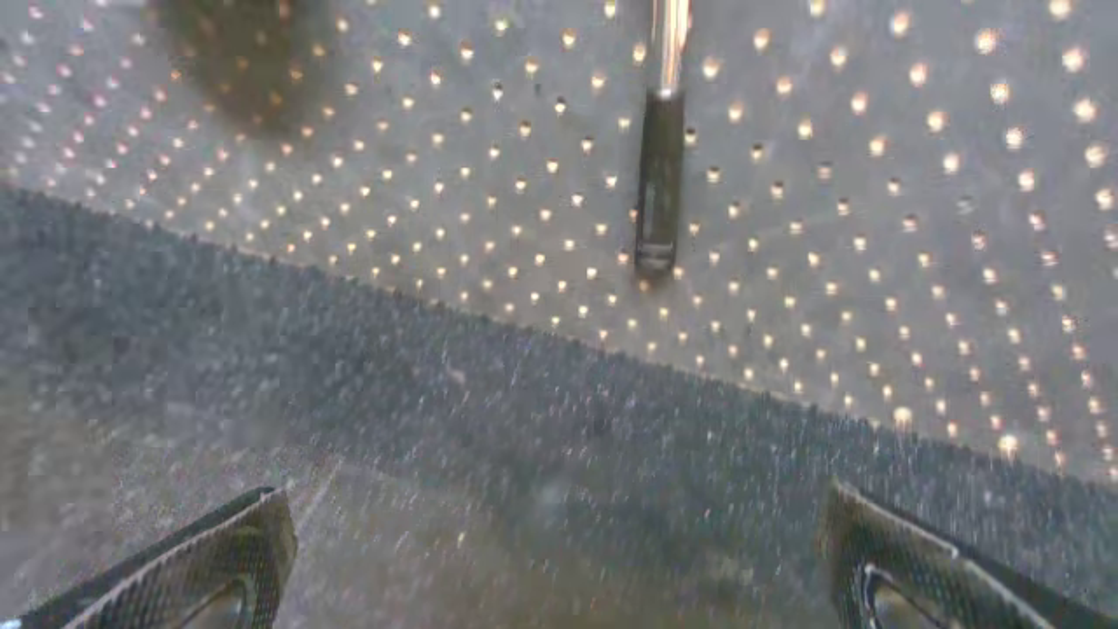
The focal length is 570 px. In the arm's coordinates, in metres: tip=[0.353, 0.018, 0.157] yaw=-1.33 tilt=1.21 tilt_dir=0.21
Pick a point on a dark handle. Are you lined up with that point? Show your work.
Dark handle: at (659, 175)
Spot straight below the gripper: below the image
Gap right in the image ≈ 0.038 m
Gap up in the image ≈ 0.144 m
Image right, in the arm's axes = (cos(yaw), sin(yaw)) = (cos(-1.33), sin(-1.33)) = (0.238, -0.971)
Image up, in the arm's axes = (-sin(yaw), cos(yaw)) = (0.971, 0.238)
Move = gap right * image right + gap up * image up = 0.038 * (0.238, -0.971) + 0.144 * (0.971, 0.238) = (0.149, -0.003) m
New position = tip + move = (0.353, 0.018) + (0.149, -0.003) = (0.502, 0.015) m
Distance to move = sqrt(0.149^2 + (-0.003)^2) = 0.149 m
Lined up (within 0.02 m)? 0.149 >= 0.02, so no
